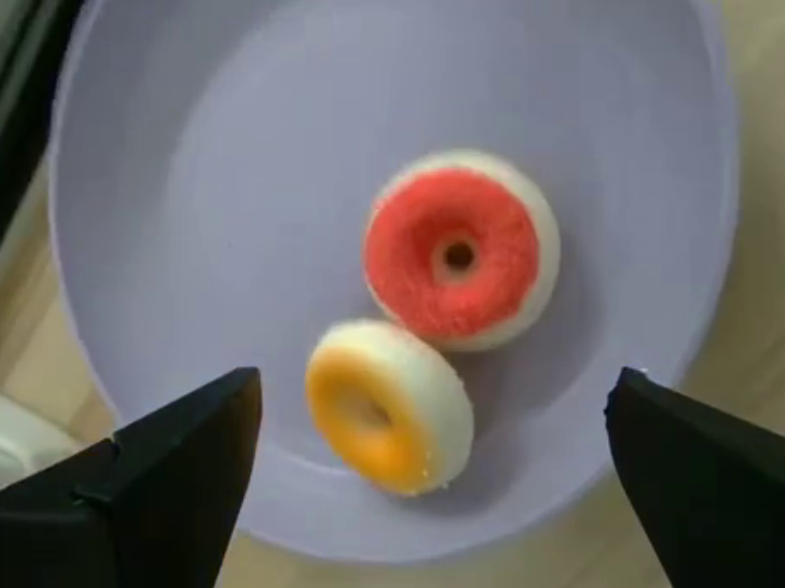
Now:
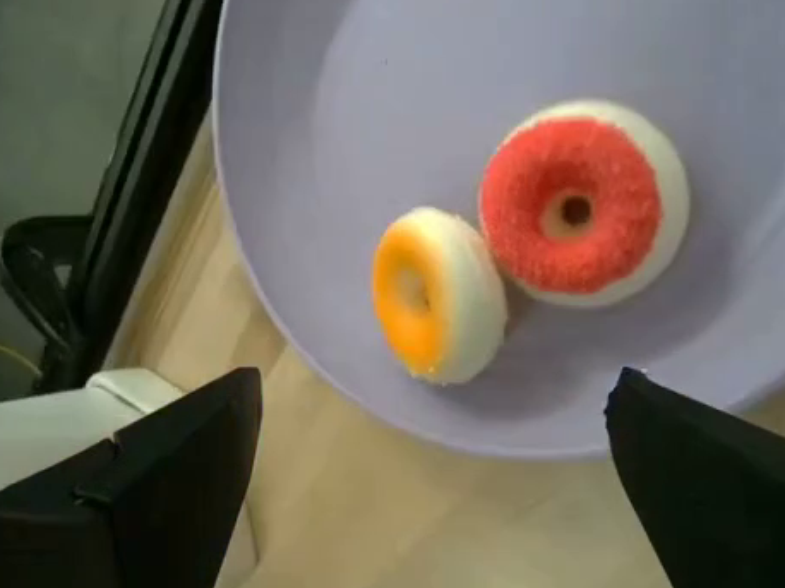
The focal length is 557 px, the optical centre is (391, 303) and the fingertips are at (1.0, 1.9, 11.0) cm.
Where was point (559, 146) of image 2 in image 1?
[429, 198]
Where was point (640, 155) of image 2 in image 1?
[504, 189]
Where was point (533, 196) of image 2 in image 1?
[417, 251]
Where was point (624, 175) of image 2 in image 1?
[496, 210]
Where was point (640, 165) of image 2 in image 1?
[507, 198]
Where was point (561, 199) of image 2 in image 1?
[443, 247]
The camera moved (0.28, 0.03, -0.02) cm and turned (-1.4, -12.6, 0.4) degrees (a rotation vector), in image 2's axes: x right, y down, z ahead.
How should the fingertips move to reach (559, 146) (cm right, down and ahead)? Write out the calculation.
Same point in image 1: (429, 198)
Lens distortion: too large to triangulate
Depth ≈ 12.7 cm
Right of the camera = (x - centre x) × depth / focal length = (559 - 391) × 12.7 / 557 = 3.8 cm
Down from the camera = (y - centre y) × depth / focal length = (146 - 303) × 12.7 / 557 = -3.6 cm
Offset = (right, down, depth) - fingertips = (3.8, -3.6, 12.7) - (1.0, 1.9, 11.0) = (2.8, -5.5, 1.7) cm
Between the fingers? no
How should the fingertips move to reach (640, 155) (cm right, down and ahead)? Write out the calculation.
Same point in image 1: (504, 189)
Lens distortion: small, but the shift is too small to rely on once the turn is undone
Depth ≈ 11.9 cm
Right of the camera = (x - centre x) × depth / focal length = (640 - 391) × 11.9 / 557 = 5.3 cm
Down from the camera = (y - centre y) × depth / focal length = (155 - 303) × 11.9 / 557 = -3.2 cm
Offset = (right, down, depth) - fingertips = (5.3, -3.2, 11.9) - (1.0, 1.9, 11.0) = (4.3, -5.1, 0.9) cm
Between the fingers? no
